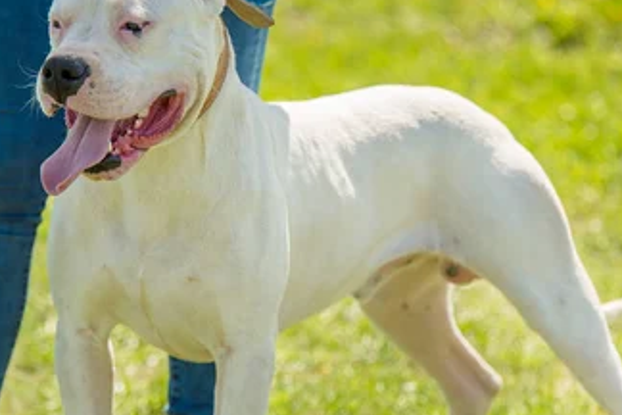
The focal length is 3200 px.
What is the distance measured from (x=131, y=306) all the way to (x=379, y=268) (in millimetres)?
1290

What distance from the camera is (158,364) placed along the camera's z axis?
11647mm

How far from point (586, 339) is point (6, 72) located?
171 cm

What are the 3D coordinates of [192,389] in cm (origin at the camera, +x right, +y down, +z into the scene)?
(-33, 50, 880)

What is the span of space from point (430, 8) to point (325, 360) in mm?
7628

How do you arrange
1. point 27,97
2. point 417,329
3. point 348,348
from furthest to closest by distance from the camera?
point 348,348 → point 417,329 → point 27,97

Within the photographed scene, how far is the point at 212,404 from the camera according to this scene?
28.9 ft

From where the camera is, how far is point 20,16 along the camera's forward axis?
785 cm

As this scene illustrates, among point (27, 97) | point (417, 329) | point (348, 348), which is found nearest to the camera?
point (27, 97)

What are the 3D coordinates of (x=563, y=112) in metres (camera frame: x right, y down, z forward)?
(1.30, -0.49, 16.46)

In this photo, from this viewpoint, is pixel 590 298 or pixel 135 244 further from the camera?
pixel 590 298

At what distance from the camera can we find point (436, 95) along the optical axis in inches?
340

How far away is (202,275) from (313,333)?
490cm

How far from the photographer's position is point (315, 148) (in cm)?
808

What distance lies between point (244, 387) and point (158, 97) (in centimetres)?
95

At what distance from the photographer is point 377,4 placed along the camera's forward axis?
19208 mm

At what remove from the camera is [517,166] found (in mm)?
8452

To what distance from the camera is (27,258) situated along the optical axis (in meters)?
8.35

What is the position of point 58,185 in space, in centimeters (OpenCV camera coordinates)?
(-52, -5, 655)

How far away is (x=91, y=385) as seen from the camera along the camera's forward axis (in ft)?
25.3

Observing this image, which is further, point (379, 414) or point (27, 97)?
point (379, 414)

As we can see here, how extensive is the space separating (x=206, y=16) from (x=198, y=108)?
21cm

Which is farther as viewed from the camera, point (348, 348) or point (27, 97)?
point (348, 348)
